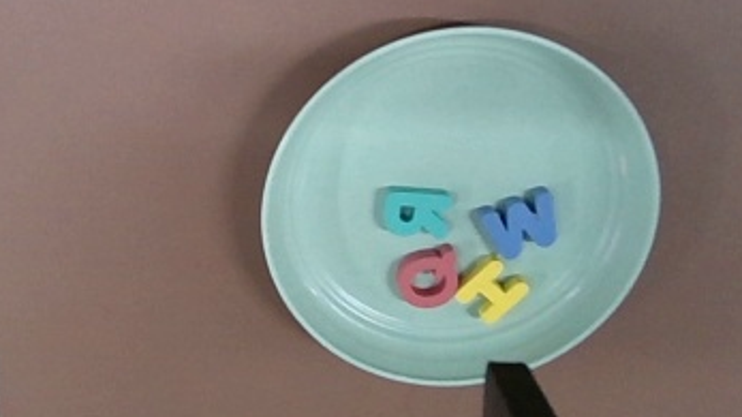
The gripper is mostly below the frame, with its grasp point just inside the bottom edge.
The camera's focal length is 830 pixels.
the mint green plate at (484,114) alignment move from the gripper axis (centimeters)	10.7 to the right, then 2.7 up
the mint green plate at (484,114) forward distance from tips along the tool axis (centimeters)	26.2
